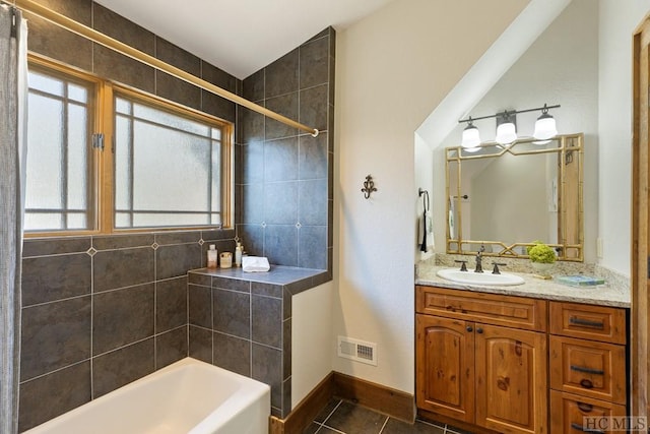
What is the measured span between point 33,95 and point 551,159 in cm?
316

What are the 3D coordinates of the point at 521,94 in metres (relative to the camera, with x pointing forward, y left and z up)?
(2.21, -1.48, 0.92)

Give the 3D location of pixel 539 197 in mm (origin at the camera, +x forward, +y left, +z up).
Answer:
(2148, -1574, 141)

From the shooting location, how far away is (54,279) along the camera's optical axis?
1.46m

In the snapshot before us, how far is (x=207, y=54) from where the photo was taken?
2.16 m

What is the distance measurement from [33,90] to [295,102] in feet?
4.89

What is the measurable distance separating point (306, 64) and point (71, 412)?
255 cm

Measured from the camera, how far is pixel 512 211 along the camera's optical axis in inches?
87.7

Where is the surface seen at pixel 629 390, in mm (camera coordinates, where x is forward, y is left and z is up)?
(1434, -1487, -849)

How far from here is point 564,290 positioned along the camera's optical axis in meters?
1.66

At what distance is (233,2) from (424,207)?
1.80 meters

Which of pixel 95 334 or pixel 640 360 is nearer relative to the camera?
pixel 640 360

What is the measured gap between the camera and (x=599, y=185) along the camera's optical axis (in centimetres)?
194

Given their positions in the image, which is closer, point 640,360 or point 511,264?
point 640,360

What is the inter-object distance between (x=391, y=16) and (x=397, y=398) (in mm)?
2592

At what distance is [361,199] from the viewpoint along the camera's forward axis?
2.11m

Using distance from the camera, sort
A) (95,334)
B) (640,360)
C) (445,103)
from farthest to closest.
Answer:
(445,103) > (95,334) > (640,360)

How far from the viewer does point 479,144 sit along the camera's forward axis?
2312 mm

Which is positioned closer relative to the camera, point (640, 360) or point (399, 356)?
point (640, 360)

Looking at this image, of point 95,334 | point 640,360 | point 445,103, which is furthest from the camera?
point 445,103

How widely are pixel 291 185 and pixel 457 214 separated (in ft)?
4.50

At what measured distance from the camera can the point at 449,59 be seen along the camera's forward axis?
1839mm

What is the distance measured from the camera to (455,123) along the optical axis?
2.39 m
